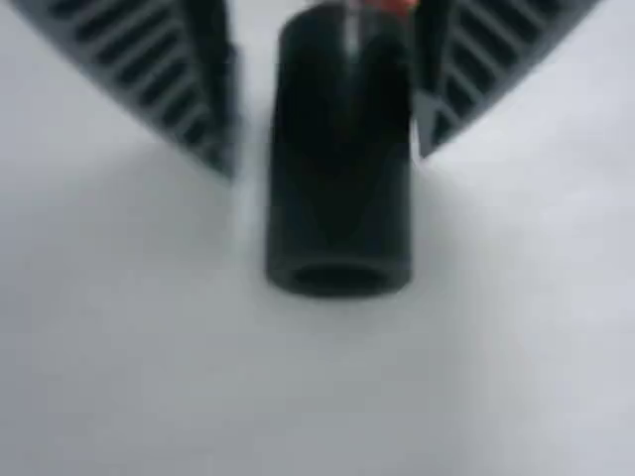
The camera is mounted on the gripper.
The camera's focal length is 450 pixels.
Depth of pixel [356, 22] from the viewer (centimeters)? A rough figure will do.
The depth is 8cm.
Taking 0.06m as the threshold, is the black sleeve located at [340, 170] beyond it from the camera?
yes
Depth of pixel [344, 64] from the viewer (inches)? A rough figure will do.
I'd say 3in.
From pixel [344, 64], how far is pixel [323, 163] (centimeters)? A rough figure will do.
I'd say 2cm.
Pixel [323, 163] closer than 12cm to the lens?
yes
